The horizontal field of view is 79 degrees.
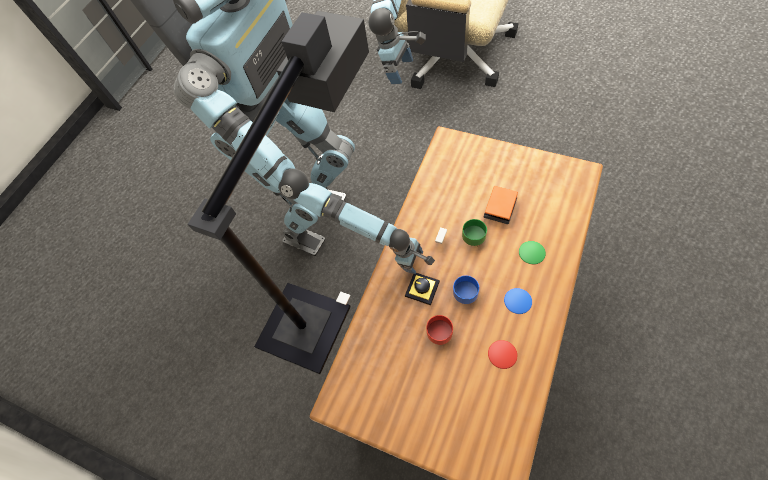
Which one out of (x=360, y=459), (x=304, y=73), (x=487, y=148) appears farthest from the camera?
(x=360, y=459)

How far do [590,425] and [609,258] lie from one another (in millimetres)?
860

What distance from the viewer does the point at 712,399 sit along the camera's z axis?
6.838 feet

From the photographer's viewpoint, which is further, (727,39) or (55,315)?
(727,39)

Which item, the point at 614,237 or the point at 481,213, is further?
the point at 614,237

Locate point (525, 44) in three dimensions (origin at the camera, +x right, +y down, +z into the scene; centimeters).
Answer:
(99.1, -136.9, 325.1)

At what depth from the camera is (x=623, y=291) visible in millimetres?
2357

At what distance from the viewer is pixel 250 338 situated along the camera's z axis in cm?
244.7

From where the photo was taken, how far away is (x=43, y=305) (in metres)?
2.671

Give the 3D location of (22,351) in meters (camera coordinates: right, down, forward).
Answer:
(-1.984, 0.612, 2.549)

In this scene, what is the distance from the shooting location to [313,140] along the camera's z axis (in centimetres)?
220.8

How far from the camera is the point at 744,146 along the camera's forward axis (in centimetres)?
268.1

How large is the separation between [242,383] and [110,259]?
1.183 m

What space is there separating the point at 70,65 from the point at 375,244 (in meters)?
2.366

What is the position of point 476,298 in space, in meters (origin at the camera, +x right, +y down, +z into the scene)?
(0.326, 0.206, 1.637)

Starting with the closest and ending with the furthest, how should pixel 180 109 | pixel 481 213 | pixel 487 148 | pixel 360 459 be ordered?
pixel 481 213 < pixel 487 148 < pixel 360 459 < pixel 180 109

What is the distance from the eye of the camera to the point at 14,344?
8.445 ft

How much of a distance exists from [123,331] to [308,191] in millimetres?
1687

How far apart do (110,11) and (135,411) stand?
2.565 meters

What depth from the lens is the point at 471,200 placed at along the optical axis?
183.9 centimetres

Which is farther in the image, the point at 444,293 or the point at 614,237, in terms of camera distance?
the point at 614,237

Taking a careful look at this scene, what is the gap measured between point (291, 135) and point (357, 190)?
65.5 centimetres

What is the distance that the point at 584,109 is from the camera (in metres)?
2.928
